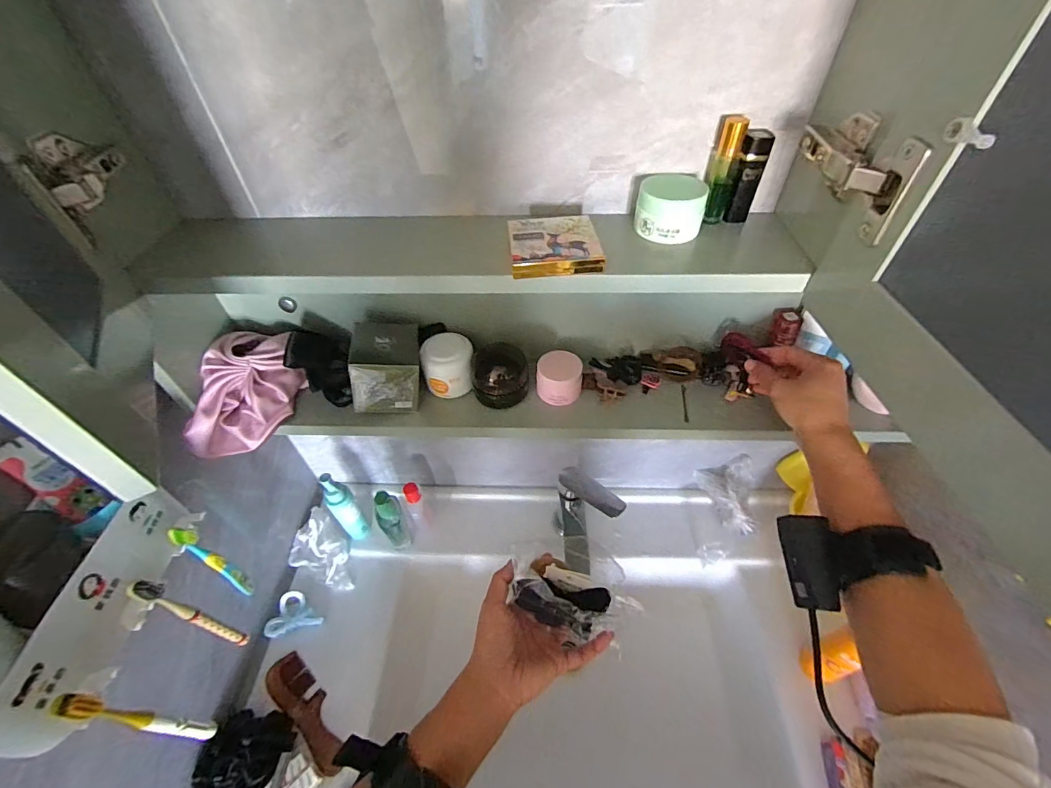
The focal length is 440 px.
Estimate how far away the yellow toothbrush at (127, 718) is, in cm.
36.7
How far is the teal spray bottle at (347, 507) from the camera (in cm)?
71.0
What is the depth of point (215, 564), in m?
0.439
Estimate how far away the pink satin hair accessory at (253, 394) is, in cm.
48.8
